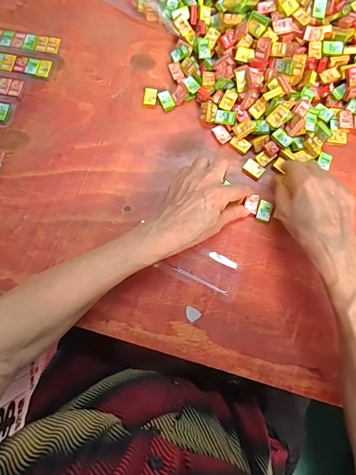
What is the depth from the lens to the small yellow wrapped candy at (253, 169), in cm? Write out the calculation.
Edge pixels: (244, 163), (261, 175)
Actual span across the line of sight: about 2.8 cm
Span in the image = sqrt((261 - 244)^2 + (175 - 163)^2) = 21 px
Focal length: about 320 px
Distance = focal length * actual span / span in the image = 320 * 2.8 / 21 = 42.7 cm
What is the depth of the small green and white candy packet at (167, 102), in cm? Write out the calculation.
Edge pixels: (161, 91), (171, 110)
Actual span across the line of sight: about 3.0 cm
Span in the image = sqrt((171 - 161)^2 + (110 - 91)^2) = 21 px
Distance = focal length * actual span / span in the image = 320 * 3.0 / 21 = 45.7 cm
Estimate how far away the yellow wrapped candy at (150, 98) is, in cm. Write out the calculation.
Edge pixels: (150, 87), (150, 107)
Actual span across the line of sight: about 2.7 cm
Span in the image = 107 - 87 = 20 px
Distance = focal length * actual span / span in the image = 320 * 2.7 / 20 = 43.2 cm
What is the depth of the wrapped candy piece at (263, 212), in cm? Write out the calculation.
Edge pixels: (267, 201), (261, 221)
Actual span across the line of sight: about 2.7 cm
Span in the image = sqrt((267 - 261)^2 + (221 - 201)^2) = 21 px
Distance = focal length * actual span / span in the image = 320 * 2.7 / 21 = 41.1 cm
